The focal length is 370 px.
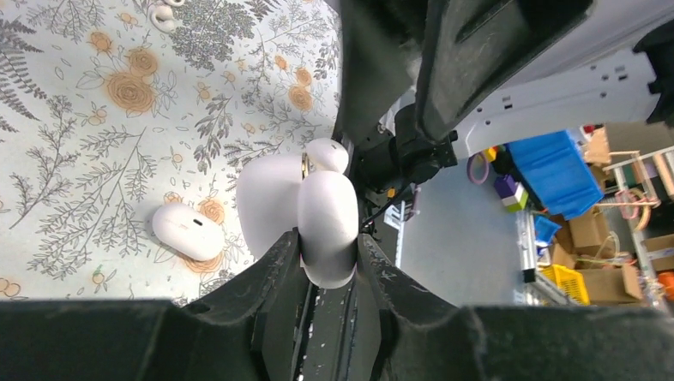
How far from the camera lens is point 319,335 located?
406mm

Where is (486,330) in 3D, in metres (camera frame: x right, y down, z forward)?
(0.013, 0.012, 0.033)

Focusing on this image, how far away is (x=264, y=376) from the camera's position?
68 millimetres

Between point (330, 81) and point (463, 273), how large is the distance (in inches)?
15.37

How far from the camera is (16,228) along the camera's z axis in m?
0.266

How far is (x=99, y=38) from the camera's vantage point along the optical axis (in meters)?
0.353

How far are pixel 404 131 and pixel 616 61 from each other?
223mm

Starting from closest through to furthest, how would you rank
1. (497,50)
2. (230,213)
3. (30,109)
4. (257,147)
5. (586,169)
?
(497,50), (30,109), (230,213), (257,147), (586,169)

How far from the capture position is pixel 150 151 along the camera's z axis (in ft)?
1.149

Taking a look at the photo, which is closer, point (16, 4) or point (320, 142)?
point (320, 142)

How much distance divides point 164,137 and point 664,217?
13.909 feet

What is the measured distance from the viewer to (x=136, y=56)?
373 mm

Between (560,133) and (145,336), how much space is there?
2.873ft

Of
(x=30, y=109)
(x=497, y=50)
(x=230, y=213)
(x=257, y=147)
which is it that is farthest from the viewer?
(x=257, y=147)

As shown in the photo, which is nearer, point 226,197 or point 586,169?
point 226,197

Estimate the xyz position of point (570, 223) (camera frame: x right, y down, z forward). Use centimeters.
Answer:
(201.3, 28.9, 317.8)

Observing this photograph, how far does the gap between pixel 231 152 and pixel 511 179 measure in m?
0.654

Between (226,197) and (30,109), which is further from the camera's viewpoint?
(226,197)

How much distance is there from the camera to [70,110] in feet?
1.036

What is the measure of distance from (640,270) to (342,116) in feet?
12.917

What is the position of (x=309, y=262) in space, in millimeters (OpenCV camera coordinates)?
(-10, 27, 136)

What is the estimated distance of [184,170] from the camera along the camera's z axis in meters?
0.367

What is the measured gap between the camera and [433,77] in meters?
0.126
